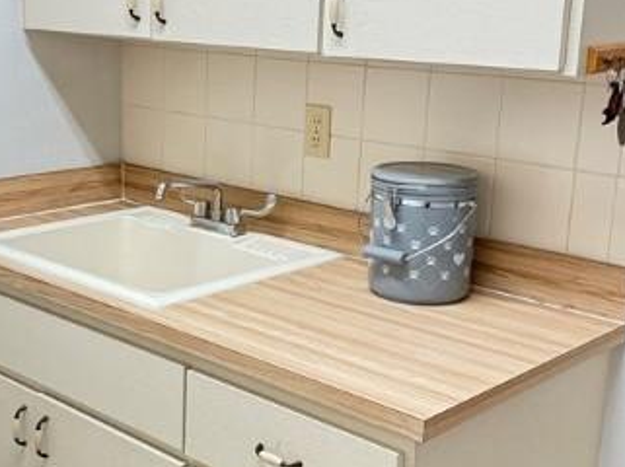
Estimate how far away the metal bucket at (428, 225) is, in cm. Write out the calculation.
Opposite edges: (421, 161), (421, 306)
Physical span ≈ 25.1 cm
Span in the image = 306 - 161 = 145 px
Focal length ≈ 1060 px
Distance = focal length · physical span / span in the image = 1060 · 25.1 / 145 = 183.5 cm
